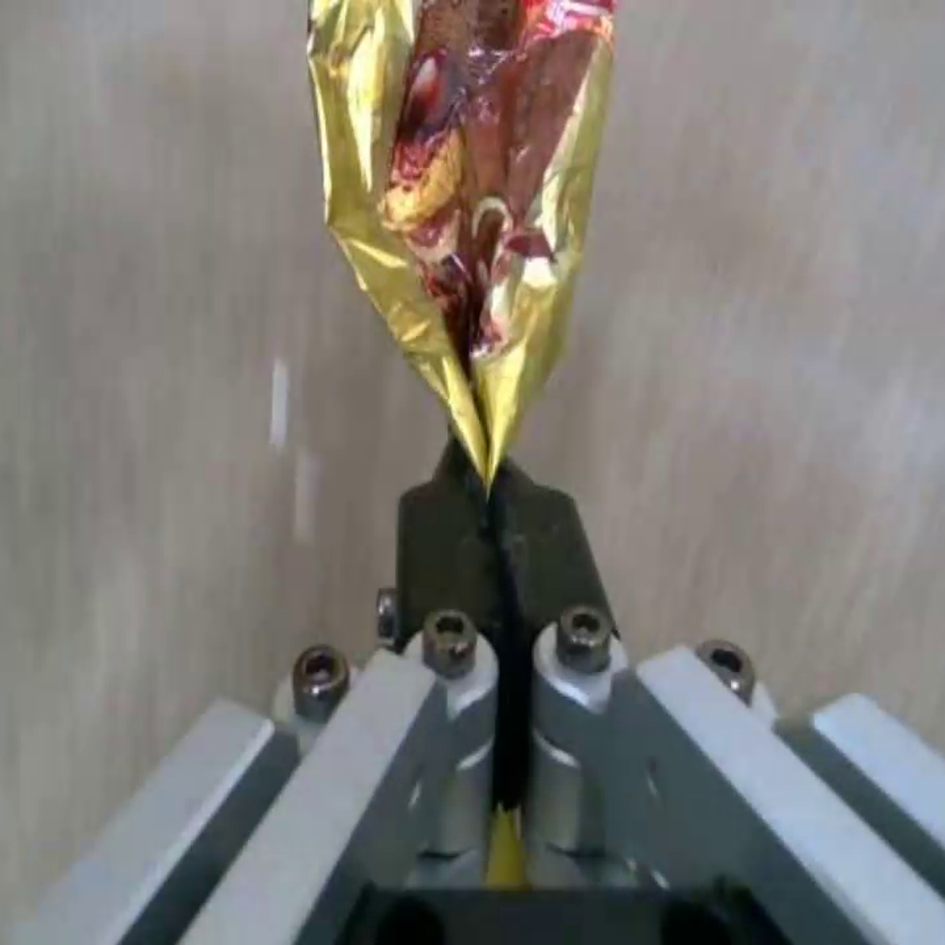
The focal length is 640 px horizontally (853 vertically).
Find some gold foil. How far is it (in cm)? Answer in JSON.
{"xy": [357, 37], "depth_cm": 13.5}
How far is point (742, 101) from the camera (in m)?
0.316
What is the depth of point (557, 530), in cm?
11.8
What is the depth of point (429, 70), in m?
0.137
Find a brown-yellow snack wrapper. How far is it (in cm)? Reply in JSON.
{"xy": [391, 221], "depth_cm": 13.7}
